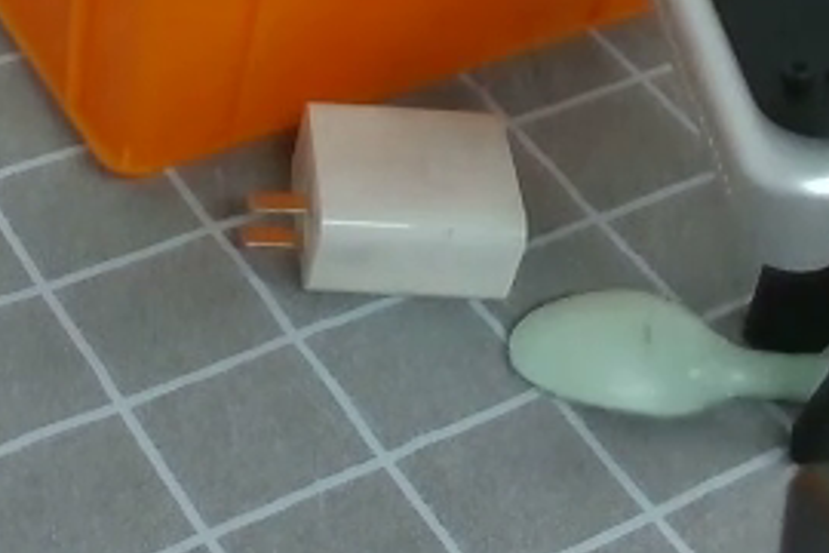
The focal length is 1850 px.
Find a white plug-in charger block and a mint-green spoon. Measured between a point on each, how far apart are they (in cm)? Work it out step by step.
White plug-in charger block: at (406, 204), depth ≈ 46.5 cm
Mint-green spoon: at (612, 348), depth ≈ 46.7 cm
Offset across the image ≈ 6.3 cm
Depth offset = 46.7 - 46.5 = 0.2 cm
Distance = √(offset across the image² + depth offset²) = √(6.3² + 0.2²) = 6.3 cm
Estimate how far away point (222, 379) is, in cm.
45.1
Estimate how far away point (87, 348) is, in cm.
45.3
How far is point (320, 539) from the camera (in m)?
0.42
